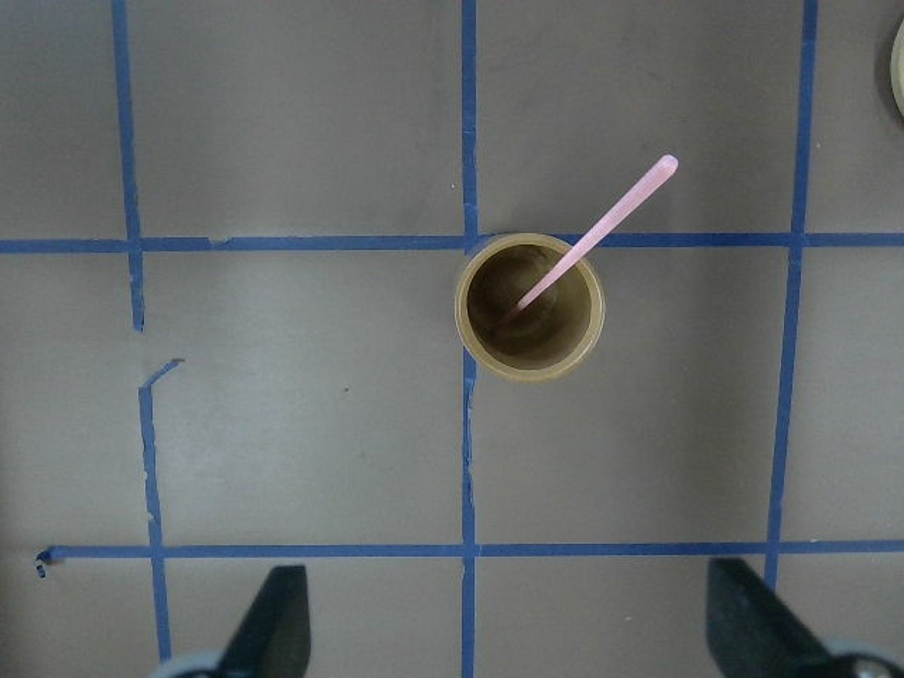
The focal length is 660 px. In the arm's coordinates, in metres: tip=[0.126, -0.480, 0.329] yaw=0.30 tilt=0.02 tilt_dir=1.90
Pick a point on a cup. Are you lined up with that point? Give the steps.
Cup: at (538, 346)
Spot straight below the gripper: (472, 376)
Offset right in the picture ≈ 0.043 m
Offset up in the picture ≈ 0.027 m
Picture right, in the arm's axes = (cos(yaw), sin(yaw)) = (cos(0.30), sin(0.30)) = (0.955, 0.296)
Picture up, in the arm's axes = (-sin(yaw), cos(yaw)) = (-0.296, 0.955)
Move = offset right · picture right + offset up · picture up = 0.043 · (0.955, 0.296) + 0.027 · (-0.296, 0.955) = (0.033, 0.039) m
Target = tip + move = (0.126, -0.480) + (0.033, 0.039) = (0.159, -0.441) m
Length of the move = √(0.033² + 0.039²) = 0.051 m
Lined up (within 0.02 m)? 0.051 ≥ 0.02, so no
